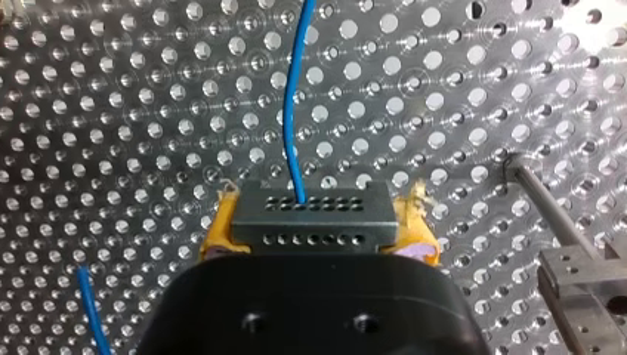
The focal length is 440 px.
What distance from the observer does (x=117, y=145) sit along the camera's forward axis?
273mm

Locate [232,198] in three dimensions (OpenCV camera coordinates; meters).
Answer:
(-0.023, 0.005, 0.131)

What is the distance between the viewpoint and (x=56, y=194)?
0.964 feet

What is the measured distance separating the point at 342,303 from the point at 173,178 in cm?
21.7

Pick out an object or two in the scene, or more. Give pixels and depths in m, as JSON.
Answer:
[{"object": "black rectangular hole-dotted connector", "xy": [309, 234], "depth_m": 0.116}]

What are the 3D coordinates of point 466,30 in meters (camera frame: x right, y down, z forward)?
(0.074, -0.073, 0.213)

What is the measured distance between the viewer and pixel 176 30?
0.242 metres

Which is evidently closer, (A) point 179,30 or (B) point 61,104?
(A) point 179,30

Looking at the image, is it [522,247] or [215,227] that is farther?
[522,247]

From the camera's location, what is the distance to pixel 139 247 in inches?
11.57

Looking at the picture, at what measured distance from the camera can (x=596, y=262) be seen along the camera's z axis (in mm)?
122

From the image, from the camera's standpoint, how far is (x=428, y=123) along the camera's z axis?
0.231m

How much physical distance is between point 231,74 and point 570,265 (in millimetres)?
186

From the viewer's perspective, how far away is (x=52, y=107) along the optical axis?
0.897 feet

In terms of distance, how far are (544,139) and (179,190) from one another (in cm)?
20.6

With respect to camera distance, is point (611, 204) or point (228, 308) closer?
point (228, 308)

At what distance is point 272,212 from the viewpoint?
120 mm

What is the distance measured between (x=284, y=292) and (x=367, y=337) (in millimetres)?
17
